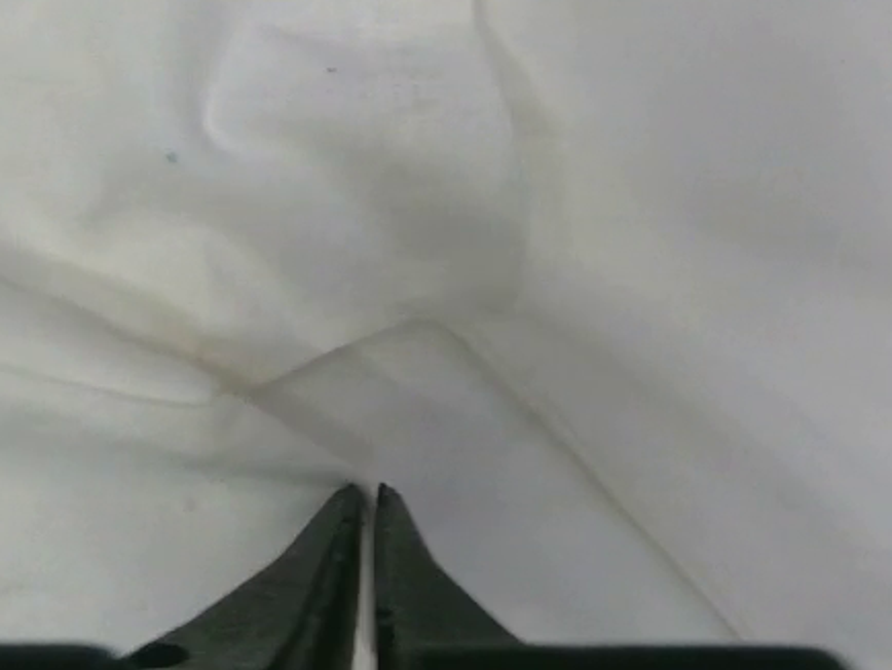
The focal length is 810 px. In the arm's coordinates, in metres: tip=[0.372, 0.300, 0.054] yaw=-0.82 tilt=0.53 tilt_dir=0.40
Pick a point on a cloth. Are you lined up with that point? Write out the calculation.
Cloth: pixel (613, 237)
Where the gripper would land: (346, 446)
Offset right in the image ≈ 0.062 m
Offset up in the image ≈ 0.041 m
Image right, in the arm's axes = (cos(yaw), sin(yaw)) = (cos(-0.82), sin(-0.82)) = (0.682, -0.731)
Image up, in the arm's axes = (-sin(yaw), cos(yaw)) = (0.731, 0.682)
Move = offset right * image right + offset up * image up = 0.062 * (0.682, -0.731) + 0.041 * (0.731, 0.682) = (0.072, -0.017) m
Goal = tip + move = (0.372, 0.300) + (0.072, -0.017) = (0.444, 0.283) m
Length of the move = sqrt(0.072^2 + (-0.017)^2) = 0.074 m
Lined up (within 0.02 m)? 0.074 >= 0.02, so no
